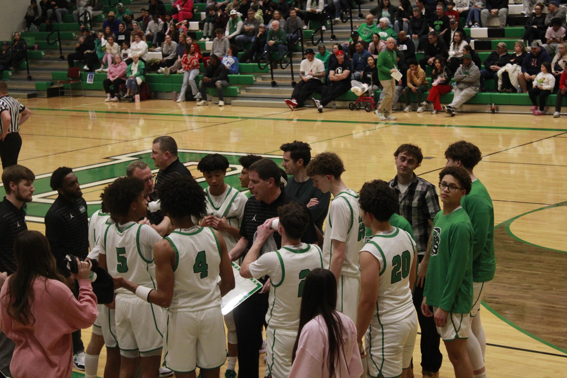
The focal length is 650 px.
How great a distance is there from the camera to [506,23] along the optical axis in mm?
18031

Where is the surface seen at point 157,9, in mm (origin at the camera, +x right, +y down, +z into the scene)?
(-4602, -6566, 23656)

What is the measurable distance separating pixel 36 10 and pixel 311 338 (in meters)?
27.9

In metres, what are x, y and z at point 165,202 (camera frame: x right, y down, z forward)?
(-0.61, 0.07, 3.36)

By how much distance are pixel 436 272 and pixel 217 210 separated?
63.5 inches

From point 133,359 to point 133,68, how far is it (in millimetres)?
18493

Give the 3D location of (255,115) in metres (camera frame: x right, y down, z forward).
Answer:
(-0.72, -1.89, 16.69)

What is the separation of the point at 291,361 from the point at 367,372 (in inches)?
19.4

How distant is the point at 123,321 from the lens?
3.68 metres

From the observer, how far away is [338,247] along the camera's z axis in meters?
3.70

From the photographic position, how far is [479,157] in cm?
411

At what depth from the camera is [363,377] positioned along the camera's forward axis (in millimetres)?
3570

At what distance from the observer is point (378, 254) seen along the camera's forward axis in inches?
130

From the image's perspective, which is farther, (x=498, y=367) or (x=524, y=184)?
(x=524, y=184)

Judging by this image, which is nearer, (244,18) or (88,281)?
(88,281)

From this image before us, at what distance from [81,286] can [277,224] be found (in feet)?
3.65

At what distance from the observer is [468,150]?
401 cm

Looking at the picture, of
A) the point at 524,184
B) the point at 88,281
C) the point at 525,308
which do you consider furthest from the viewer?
the point at 524,184

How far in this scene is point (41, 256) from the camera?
302 cm

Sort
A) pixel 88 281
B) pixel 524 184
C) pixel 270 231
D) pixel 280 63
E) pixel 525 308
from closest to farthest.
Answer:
1. pixel 88 281
2. pixel 270 231
3. pixel 525 308
4. pixel 524 184
5. pixel 280 63

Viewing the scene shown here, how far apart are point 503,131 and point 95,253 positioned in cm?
1087

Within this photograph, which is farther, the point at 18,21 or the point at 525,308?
the point at 18,21

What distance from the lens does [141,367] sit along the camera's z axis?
3.69m
